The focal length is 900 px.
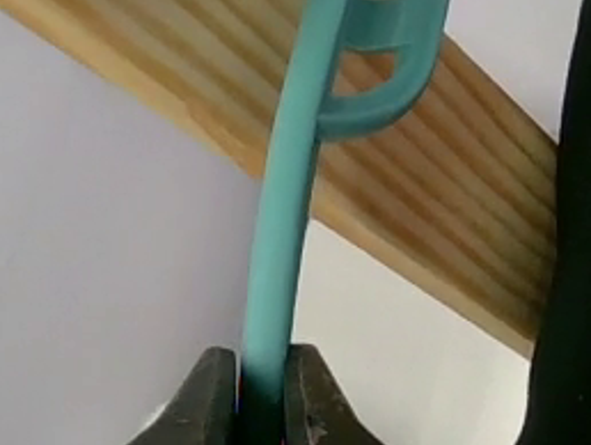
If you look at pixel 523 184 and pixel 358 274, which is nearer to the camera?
pixel 523 184

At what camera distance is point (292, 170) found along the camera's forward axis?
13.1cm

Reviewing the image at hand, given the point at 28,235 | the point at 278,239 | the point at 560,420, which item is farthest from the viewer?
the point at 28,235

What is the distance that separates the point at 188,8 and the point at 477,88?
76mm

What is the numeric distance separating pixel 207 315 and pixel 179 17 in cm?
79.9

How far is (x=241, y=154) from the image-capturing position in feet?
0.54

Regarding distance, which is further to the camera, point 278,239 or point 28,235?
point 28,235

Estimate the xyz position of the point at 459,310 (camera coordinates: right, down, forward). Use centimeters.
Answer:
(3.9, 2.1, 21.6)

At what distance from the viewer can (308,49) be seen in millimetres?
135

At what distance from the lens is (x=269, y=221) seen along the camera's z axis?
0.427 feet

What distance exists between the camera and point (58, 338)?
0.82 metres

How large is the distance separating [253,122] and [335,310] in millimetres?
681

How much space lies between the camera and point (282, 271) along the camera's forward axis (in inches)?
5.07

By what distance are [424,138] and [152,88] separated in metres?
0.06

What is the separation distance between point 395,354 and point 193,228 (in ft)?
0.87

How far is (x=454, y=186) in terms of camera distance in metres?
0.20

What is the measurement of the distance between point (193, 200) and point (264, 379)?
0.80m

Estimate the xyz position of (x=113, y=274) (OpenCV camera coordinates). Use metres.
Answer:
(-0.174, 0.050, 0.857)

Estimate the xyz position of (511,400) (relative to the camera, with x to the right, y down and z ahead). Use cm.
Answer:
(15.9, 13.1, 66.0)

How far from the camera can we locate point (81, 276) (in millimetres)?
835

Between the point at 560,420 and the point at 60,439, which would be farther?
the point at 60,439

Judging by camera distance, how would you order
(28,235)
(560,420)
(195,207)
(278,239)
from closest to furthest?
(278,239) → (560,420) → (28,235) → (195,207)

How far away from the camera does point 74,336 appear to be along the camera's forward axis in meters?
0.83
